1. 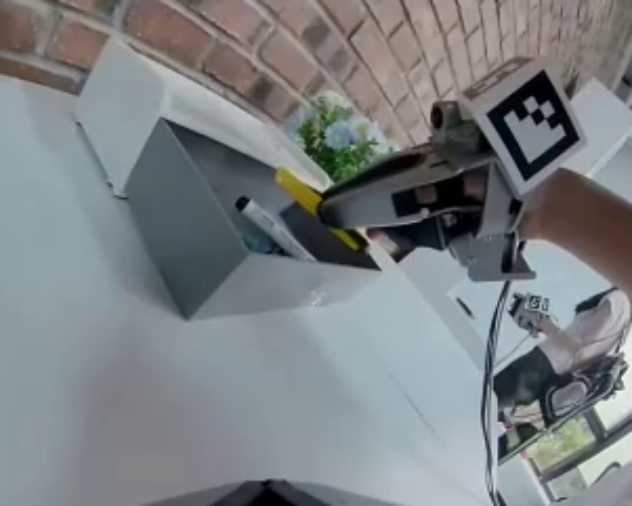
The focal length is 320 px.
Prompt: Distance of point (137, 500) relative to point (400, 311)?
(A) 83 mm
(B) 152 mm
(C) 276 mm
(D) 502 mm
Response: D

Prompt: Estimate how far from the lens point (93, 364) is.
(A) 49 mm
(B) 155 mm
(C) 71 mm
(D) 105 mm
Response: D

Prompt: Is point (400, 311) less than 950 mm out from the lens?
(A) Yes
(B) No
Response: A

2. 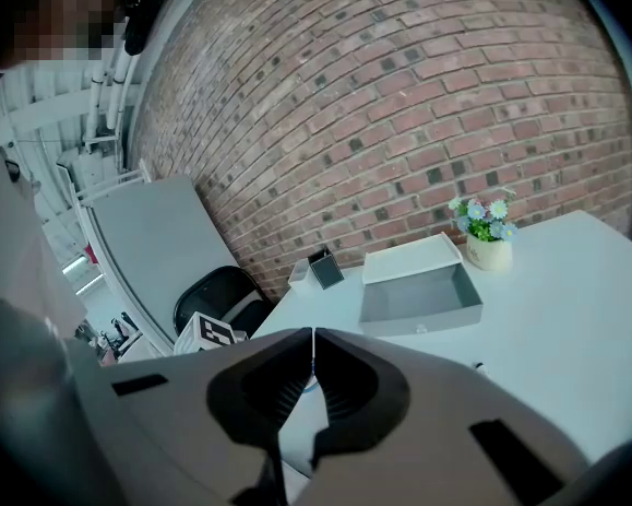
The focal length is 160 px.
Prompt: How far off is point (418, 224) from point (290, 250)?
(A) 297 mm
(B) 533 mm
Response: B

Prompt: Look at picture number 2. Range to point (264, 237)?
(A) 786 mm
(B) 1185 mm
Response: A

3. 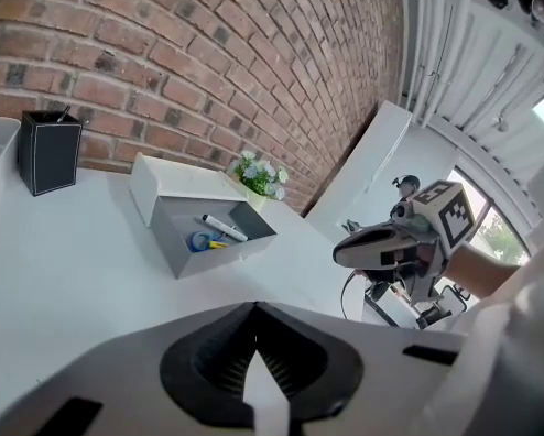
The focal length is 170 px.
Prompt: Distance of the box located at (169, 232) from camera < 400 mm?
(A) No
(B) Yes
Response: B

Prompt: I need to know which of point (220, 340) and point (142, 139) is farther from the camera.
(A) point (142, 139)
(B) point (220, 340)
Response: A

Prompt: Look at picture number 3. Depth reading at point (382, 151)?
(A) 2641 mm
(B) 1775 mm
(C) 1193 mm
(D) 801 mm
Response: C

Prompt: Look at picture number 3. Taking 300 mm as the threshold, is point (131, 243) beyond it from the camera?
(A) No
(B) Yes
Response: A

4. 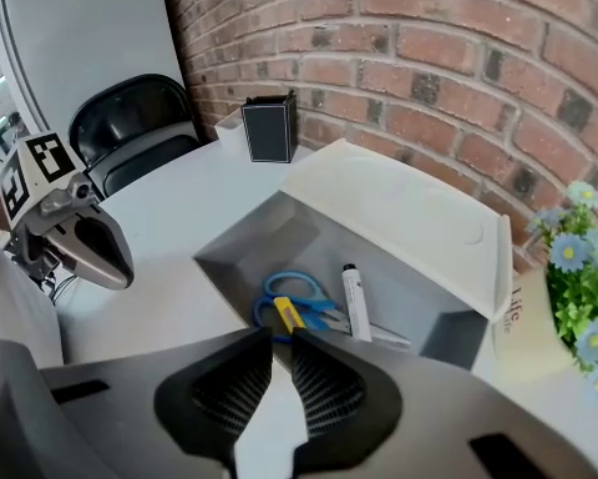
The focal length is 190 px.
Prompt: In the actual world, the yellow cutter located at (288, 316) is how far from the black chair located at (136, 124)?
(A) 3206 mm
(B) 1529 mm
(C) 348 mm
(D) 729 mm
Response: D

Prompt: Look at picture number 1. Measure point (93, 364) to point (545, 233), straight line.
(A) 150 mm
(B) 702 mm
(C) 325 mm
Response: C

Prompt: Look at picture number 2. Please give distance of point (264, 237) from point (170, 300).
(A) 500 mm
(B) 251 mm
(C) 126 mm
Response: A

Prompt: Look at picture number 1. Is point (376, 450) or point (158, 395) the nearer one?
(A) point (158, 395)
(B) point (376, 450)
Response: A

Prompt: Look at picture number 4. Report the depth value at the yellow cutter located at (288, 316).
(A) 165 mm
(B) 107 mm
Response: A

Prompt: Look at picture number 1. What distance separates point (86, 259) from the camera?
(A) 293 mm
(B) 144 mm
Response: B

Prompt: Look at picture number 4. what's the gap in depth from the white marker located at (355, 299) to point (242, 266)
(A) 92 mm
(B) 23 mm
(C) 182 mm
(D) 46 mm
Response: D

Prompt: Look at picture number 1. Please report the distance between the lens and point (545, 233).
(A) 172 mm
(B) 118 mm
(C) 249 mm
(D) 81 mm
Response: C

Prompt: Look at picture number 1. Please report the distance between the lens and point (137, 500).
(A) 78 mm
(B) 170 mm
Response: A

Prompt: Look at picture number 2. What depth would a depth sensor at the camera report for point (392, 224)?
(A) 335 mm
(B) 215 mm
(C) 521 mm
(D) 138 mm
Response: C

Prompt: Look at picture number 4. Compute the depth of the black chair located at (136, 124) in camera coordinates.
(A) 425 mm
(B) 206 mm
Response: A

